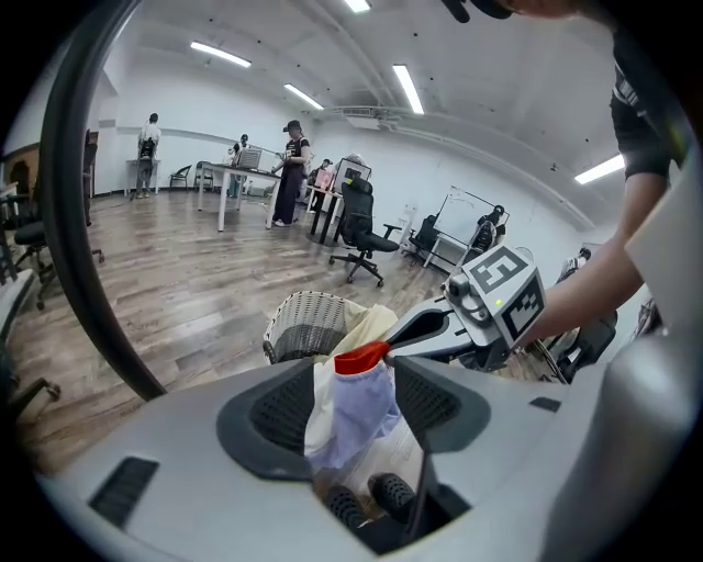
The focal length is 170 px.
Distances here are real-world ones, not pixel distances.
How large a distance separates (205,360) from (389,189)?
457.7 cm

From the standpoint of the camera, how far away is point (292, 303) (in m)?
0.52

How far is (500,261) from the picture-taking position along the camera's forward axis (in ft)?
0.47

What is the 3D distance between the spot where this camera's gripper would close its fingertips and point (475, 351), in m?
0.14

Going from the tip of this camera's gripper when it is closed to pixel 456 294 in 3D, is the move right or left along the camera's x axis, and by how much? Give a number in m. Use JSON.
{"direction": "right", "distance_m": 0.118}

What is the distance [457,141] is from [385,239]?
3056 mm

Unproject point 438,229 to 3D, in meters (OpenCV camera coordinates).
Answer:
(1.660, -0.975, 2.877)

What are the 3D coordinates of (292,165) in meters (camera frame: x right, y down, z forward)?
(-0.873, -1.714, 2.077)

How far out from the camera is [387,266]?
2.54 m

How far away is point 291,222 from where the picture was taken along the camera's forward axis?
2643 millimetres

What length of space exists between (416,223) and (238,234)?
366.5 cm

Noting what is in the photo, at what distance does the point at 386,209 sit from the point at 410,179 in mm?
961

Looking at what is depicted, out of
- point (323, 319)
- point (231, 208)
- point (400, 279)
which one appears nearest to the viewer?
point (323, 319)

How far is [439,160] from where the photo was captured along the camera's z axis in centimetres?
313.8

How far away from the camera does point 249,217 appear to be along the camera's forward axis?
2.37 metres

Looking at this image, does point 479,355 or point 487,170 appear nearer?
point 479,355

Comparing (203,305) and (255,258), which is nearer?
(203,305)

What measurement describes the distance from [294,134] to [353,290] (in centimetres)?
247.6

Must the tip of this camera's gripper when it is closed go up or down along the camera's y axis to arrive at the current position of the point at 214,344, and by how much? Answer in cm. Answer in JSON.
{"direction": "down", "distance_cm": 24.7}

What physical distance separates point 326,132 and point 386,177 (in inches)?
109.92

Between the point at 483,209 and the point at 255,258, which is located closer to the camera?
the point at 255,258

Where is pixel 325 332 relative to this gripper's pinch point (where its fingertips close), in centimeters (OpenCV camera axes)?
(-11.1, 14.9, 52.3)

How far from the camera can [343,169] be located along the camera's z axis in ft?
6.37

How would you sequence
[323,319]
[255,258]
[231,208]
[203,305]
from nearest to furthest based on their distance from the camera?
[323,319] < [203,305] < [255,258] < [231,208]

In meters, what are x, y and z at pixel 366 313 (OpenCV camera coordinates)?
(0.051, 0.114, 0.572)

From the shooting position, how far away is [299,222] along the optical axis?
10.236 feet

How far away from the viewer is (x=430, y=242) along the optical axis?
11.271 feet
